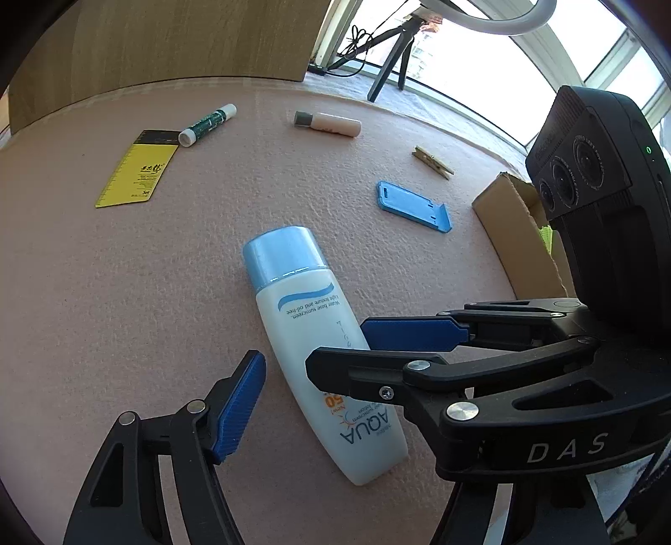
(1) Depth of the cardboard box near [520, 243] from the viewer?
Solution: 228 mm
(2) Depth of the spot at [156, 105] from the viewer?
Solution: 185 mm
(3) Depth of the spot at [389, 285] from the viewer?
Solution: 183 mm
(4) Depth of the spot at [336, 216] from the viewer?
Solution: 194 mm
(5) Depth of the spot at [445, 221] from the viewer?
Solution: 237 mm
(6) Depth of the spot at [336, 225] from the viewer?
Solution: 189 mm
